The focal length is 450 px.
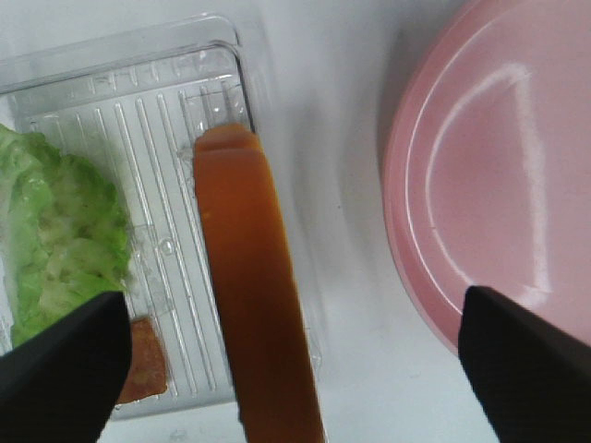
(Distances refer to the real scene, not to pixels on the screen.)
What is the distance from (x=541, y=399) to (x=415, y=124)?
0.149 metres

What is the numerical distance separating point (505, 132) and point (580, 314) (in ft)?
0.337

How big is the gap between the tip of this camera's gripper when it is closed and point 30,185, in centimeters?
12.4

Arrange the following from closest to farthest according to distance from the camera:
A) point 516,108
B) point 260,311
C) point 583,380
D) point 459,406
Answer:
point 583,380, point 260,311, point 516,108, point 459,406

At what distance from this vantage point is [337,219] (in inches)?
9.41

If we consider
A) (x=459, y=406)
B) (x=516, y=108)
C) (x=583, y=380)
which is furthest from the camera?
(x=459, y=406)

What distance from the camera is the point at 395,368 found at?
0.822 ft

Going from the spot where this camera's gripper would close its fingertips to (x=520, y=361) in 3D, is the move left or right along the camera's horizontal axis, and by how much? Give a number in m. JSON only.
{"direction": "right", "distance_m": 0.046}

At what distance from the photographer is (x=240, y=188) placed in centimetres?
10.6

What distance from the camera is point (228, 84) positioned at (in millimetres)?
229

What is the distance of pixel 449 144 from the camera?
22.4 centimetres

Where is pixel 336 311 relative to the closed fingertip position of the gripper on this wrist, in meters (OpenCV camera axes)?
(0.023, 0.028, 0.126)

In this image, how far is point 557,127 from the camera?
22.3 cm

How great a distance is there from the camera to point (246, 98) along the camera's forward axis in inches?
9.04

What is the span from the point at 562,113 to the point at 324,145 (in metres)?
0.115

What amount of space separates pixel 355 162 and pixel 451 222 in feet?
0.187

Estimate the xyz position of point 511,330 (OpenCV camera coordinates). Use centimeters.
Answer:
(4.6, 2.7, 9.7)

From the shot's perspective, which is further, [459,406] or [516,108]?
[459,406]

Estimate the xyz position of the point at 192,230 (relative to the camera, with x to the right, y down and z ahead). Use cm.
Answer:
(-5.4, 1.5, 24.1)

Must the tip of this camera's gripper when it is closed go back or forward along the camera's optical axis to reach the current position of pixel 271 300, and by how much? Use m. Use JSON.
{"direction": "back", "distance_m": 0.021}

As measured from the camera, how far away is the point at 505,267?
0.769 ft

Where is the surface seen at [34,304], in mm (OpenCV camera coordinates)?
(-98, 39, 175)

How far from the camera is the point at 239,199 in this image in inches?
4.13

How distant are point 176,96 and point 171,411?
17.3cm

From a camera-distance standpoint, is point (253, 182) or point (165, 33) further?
point (165, 33)

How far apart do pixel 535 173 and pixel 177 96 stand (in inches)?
7.16

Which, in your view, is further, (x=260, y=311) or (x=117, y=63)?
(x=117, y=63)
